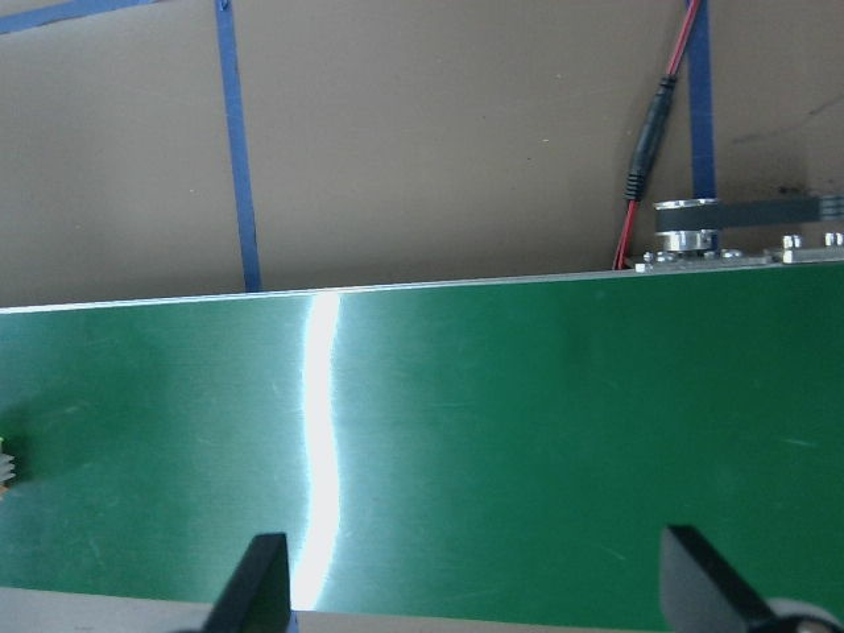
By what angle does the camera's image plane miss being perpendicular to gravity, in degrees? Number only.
14
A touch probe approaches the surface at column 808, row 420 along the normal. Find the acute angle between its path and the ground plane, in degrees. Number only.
89
